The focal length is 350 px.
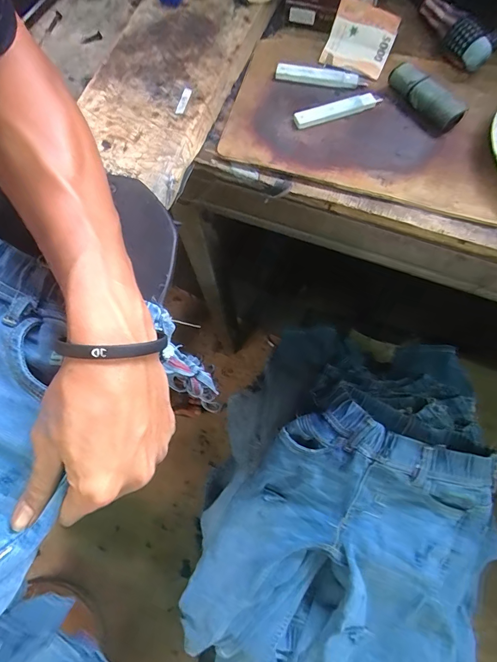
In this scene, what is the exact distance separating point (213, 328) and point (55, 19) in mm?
612

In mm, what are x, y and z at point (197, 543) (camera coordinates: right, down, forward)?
(-141, 590, 970)

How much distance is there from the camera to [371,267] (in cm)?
96.1

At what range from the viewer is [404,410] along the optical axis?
51.8 centimetres

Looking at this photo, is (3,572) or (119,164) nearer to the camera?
(3,572)

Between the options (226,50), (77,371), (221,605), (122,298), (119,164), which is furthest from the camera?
(221,605)

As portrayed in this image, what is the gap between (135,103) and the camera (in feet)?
1.138

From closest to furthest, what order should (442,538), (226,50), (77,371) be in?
(77,371) < (226,50) < (442,538)

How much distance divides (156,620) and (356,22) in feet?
4.109

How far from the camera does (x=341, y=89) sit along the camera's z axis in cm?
36.6

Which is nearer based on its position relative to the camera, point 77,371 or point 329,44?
point 77,371

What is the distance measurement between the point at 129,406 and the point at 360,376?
48.2 centimetres

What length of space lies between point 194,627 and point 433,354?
0.661m

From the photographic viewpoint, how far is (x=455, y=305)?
3.191ft

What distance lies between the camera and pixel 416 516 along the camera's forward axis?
495 millimetres

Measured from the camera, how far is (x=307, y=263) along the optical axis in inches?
40.42

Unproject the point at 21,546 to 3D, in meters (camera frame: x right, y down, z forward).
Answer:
(-0.139, 0.132, 0.214)

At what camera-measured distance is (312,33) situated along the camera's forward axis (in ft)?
1.289

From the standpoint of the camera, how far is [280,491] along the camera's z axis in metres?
0.548

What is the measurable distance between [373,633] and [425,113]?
690 mm

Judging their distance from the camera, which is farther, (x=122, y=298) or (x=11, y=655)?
(x=11, y=655)

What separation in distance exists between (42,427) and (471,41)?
521 millimetres

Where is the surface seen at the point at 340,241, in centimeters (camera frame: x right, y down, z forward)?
(10.3, -10.1, 40.1)
